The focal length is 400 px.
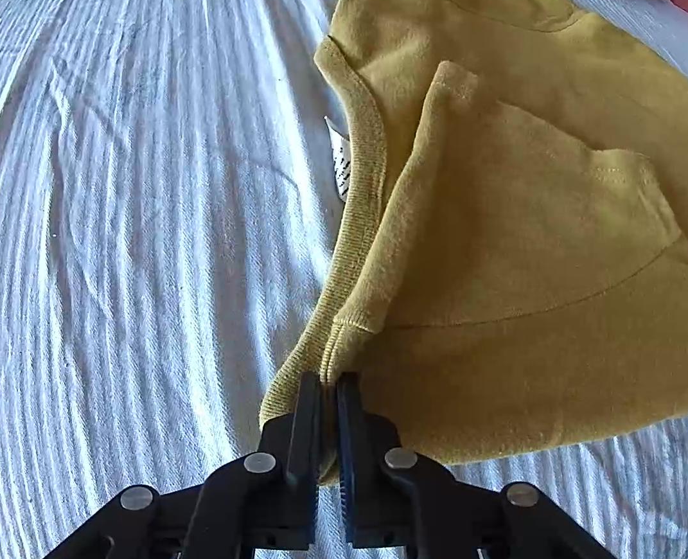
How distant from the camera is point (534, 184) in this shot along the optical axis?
0.145 m

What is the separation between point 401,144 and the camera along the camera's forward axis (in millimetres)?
145

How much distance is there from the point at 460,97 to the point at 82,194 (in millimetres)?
170

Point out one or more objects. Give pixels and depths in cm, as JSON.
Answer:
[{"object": "mustard-yellow shirt", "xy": [554, 233], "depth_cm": 13.9}]

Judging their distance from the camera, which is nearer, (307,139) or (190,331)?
(190,331)

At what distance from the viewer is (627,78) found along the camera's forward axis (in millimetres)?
183

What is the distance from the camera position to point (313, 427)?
0.291ft

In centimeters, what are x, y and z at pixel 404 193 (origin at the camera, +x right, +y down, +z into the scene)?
(2.1, -2.9, 13.2)

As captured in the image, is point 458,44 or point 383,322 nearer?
point 383,322

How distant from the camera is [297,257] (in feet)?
0.460

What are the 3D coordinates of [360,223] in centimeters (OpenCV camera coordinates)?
(0.6, -1.9, 13.5)

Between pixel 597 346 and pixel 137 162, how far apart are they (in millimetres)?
203

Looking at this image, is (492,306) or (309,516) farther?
(492,306)

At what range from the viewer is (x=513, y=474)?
11.7 centimetres

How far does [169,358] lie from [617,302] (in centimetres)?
17.2

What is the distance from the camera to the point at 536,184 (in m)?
0.145

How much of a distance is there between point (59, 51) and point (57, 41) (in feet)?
0.057

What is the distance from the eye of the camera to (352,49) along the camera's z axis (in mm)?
160
